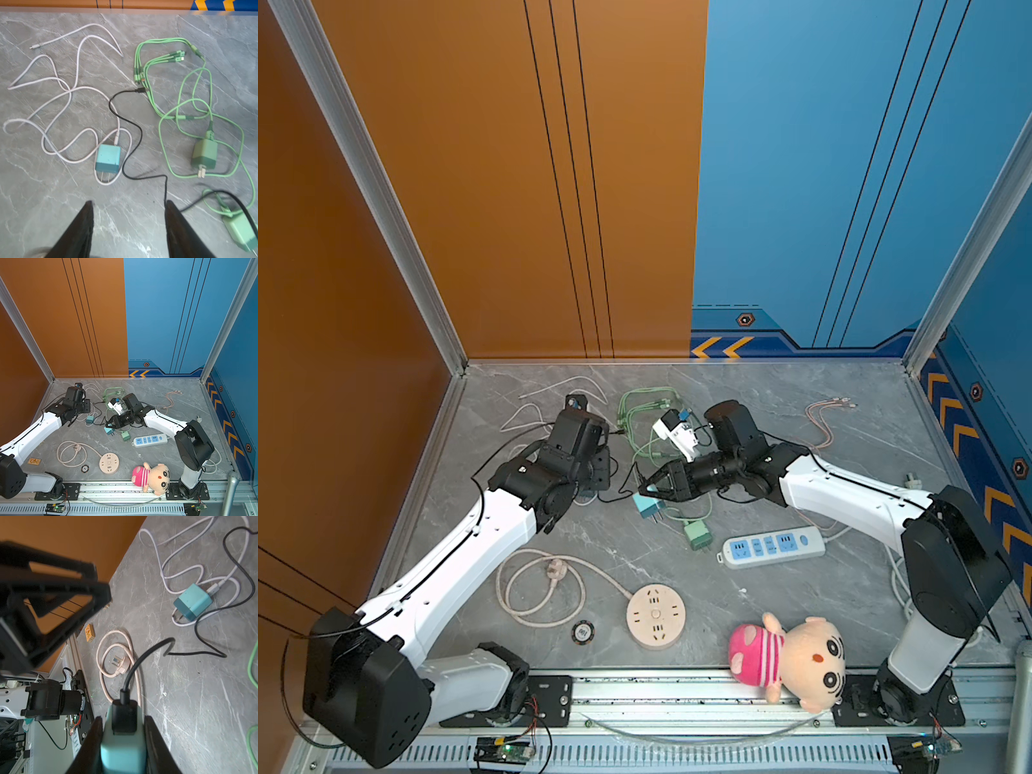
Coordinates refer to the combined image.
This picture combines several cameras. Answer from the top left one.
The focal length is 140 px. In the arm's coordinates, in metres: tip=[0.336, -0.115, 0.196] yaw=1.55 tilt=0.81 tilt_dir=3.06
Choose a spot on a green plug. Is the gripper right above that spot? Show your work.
Green plug: at (204, 154)
Going straight down, the gripper lands at: (125, 191)
Gap right in the picture ≈ 0.135 m
Gap up in the picture ≈ 0.055 m
Picture right, in the arm's axes = (cos(yaw), sin(yaw)) = (cos(1.55), sin(1.55)) = (0.021, 1.000)
Picture up, in the arm's axes = (-sin(yaw), cos(yaw)) = (-1.000, 0.021)
Move = gap right * picture right + gap up * picture up = 0.135 * (0.021, 1.000) + 0.055 * (-1.000, 0.021) = (-0.052, 0.136) m
Target = tip + move = (0.336, -0.115) + (-0.052, 0.136) = (0.284, 0.021) m
Distance to move = sqrt((-0.052)^2 + 0.136^2) = 0.146 m
Lined up (within 0.02 m)? 0.146 >= 0.02, so no
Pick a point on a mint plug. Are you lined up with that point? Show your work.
Mint plug: at (241, 230)
Going straight down, the gripper lands at: (125, 191)
Gap right in the picture ≈ 0.185 m
Gap up in the picture ≈ -0.055 m
Picture right, in the arm's axes = (cos(yaw), sin(yaw)) = (cos(1.55), sin(1.55)) = (0.021, 1.000)
Picture up, in the arm's axes = (-sin(yaw), cos(yaw)) = (-1.000, 0.021)
Move = gap right * picture right + gap up * picture up = 0.185 * (0.021, 1.000) + (-0.055) * (-1.000, 0.021) = (0.059, 0.184) m
Target = tip + move = (0.336, -0.115) + (0.059, 0.184) = (0.395, 0.069) m
Distance to move = sqrt(0.059^2 + 0.184^2) = 0.193 m
Lined up (within 0.02 m)? 0.193 >= 0.02, so no
